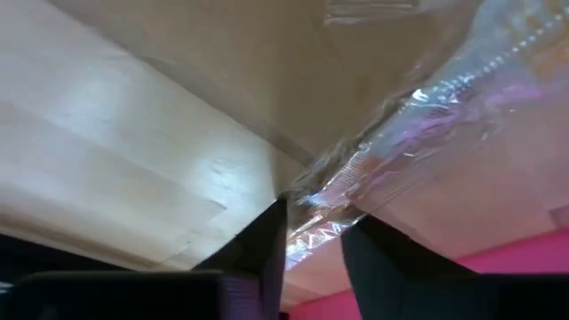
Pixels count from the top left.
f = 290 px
Question: Distance of the surface at x=423, y=275 from camera < 3 centimeters? Reply YES or NO.
Answer: NO

Question: Determine the distance from the surface at x=423, y=275 to the surface at x=37, y=47. Reply in plain English.
Answer: 9.3 centimeters

Question: Depth estimate for the surface at x=302, y=212, please. Reply in plain English.
Answer: 10.5 centimeters, roughly.

